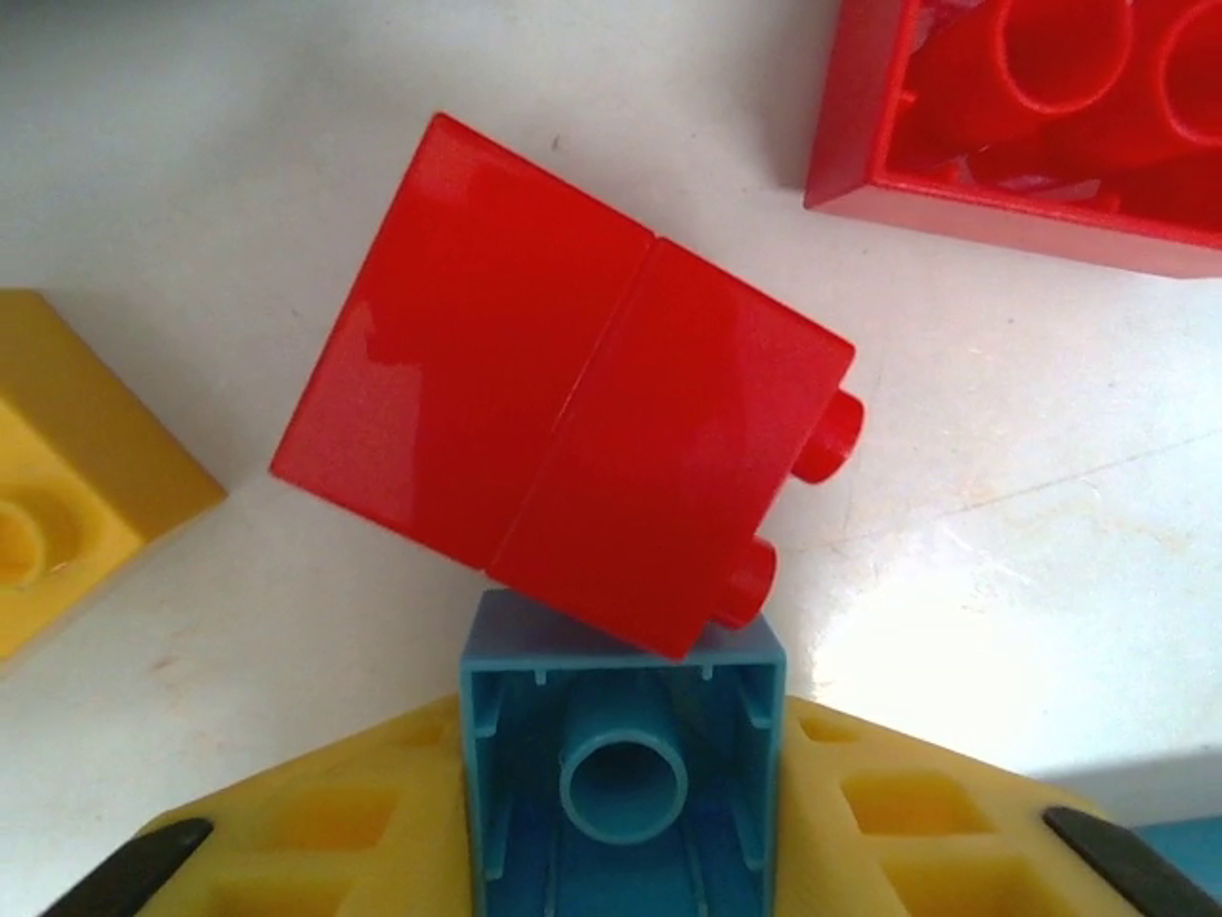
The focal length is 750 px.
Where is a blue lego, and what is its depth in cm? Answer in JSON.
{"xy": [621, 765], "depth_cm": 8.7}
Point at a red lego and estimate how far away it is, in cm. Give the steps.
Position in the image: (548, 396)
Edge pixels: (352, 291), (774, 492)
Apparent size = √((774 − 352)² + (492 − 291)²) = 467 px
Actual size ≈ 3.8 cm
Depth = focal length × actual size ÷ apparent size = 750 × 3.8 ÷ 467 = 6.1 cm
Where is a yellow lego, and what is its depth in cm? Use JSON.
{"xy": [96, 478], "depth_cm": 7.2}
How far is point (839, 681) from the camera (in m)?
0.102
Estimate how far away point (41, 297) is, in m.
0.084
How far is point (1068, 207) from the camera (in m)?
0.069
